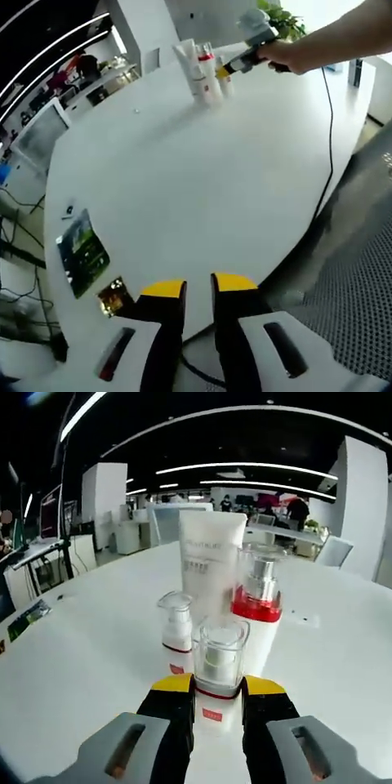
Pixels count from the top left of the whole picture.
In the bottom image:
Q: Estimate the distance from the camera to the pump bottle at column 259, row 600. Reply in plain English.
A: Measured from the camera, the pump bottle at column 259, row 600 is 0.112 m away.
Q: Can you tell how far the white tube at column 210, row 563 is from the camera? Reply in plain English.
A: Measured from the camera, the white tube at column 210, row 563 is 0.131 m away.
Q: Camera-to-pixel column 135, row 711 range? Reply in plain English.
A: From the viewpoint of this photo, pixel column 135, row 711 is 0.148 m away.
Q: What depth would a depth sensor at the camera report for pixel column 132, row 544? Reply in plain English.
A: The depth at pixel column 132, row 544 is 3.524 m.
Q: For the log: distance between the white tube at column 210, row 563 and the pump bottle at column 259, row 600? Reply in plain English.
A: The real-world distance between the white tube at column 210, row 563 and the pump bottle at column 259, row 600 is approximately 0.046 m.
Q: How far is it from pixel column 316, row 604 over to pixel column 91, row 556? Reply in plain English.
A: Going straight from pixel column 316, row 604 to pixel column 91, row 556 covers 2.153 m.
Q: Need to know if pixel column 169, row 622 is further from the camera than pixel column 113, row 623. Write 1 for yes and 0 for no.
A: 0
